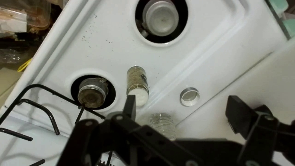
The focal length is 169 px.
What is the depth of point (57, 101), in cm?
40.2
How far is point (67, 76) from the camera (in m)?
0.369
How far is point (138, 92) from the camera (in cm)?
30.3
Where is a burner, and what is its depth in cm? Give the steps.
Pixel: (92, 96)
Endpoints: (92, 77), (92, 108)
Span in pixels = 108 - 77 = 31 px
True span ≈ 7.3 cm
Distance = focal length × true span / span in pixels = 169 × 7.3 / 31 = 39.8 cm
